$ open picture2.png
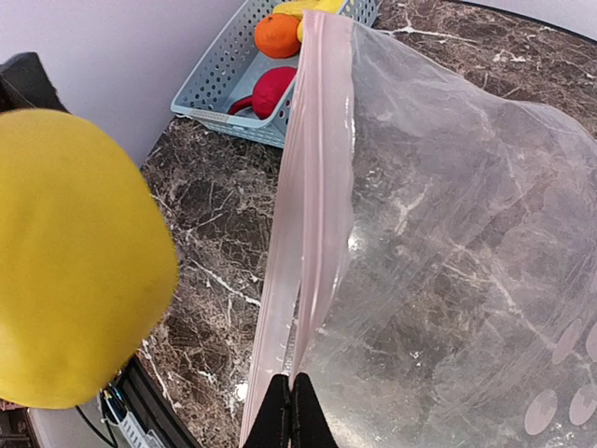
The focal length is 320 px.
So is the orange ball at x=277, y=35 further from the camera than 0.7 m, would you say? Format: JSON {"estimate": false}
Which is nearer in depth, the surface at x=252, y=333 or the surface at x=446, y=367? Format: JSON {"estimate": "surface at x=446, y=367"}
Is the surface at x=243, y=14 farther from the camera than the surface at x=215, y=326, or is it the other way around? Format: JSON {"estimate": "surface at x=243, y=14"}
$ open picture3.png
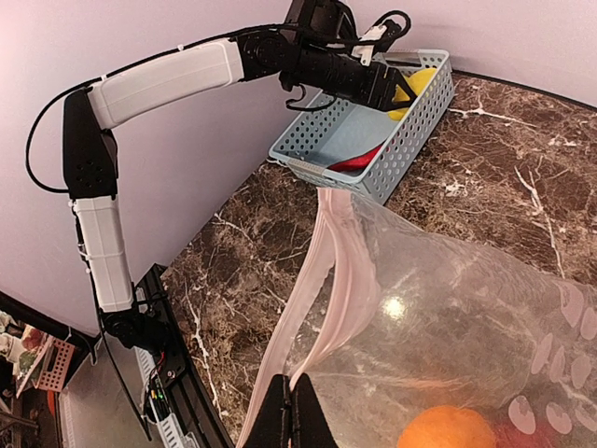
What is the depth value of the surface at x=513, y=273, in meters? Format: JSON {"estimate_m": 0.281}
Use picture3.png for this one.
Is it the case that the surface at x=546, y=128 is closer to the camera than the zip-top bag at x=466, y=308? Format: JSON {"estimate": false}
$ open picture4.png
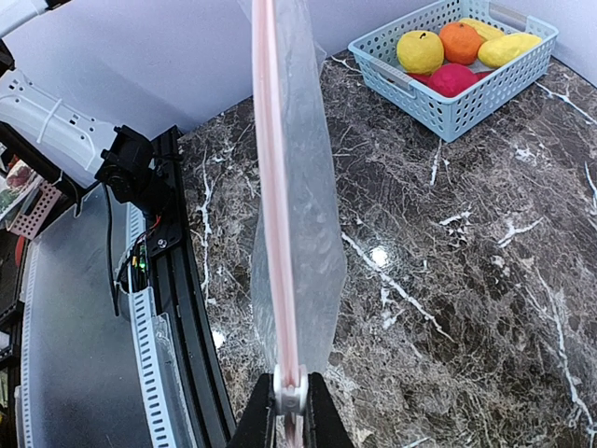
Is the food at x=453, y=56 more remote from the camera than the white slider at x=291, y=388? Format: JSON {"estimate": true}
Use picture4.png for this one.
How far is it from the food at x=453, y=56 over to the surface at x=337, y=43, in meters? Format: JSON {"estimate_m": 0.271}
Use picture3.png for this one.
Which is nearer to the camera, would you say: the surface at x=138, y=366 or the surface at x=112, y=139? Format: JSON {"estimate": "surface at x=112, y=139"}
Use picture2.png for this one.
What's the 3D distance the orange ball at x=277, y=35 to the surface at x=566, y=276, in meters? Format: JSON {"estimate_m": 0.461}
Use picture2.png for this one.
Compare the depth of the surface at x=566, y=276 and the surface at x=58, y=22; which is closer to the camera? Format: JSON {"estimate": "surface at x=566, y=276"}
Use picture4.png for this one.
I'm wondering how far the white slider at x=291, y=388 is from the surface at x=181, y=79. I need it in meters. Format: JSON {"estimate_m": 0.616}
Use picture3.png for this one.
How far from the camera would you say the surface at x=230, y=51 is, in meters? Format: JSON {"estimate_m": 0.321}
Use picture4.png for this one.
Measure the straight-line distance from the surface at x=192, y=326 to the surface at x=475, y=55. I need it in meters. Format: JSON {"estimate_m": 0.576}
